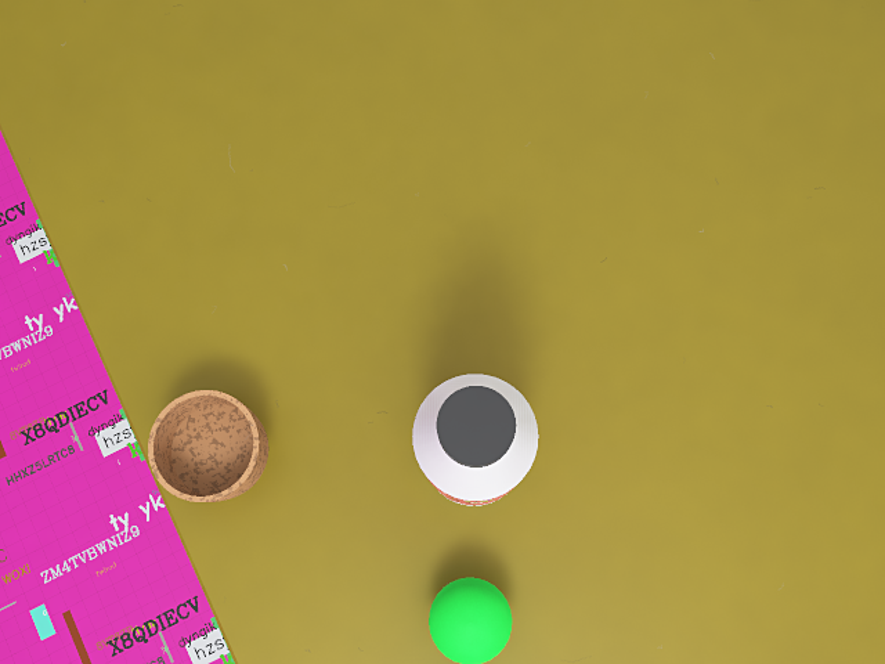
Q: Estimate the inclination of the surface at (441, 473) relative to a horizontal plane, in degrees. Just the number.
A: 64
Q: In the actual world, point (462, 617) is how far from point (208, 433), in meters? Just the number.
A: 0.161
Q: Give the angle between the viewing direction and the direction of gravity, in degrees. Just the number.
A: 12
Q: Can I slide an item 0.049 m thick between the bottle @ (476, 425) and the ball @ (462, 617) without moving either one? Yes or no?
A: no
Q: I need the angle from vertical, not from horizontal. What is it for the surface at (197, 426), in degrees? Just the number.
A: 90
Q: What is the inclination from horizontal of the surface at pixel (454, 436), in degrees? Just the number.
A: 0
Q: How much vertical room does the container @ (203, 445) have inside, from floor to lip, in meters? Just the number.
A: 0.025
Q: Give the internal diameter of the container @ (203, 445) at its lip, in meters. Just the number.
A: 0.049
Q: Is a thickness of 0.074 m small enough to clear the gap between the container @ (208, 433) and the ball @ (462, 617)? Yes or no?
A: yes
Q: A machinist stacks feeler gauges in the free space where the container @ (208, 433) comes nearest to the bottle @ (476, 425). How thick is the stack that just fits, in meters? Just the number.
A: 0.078
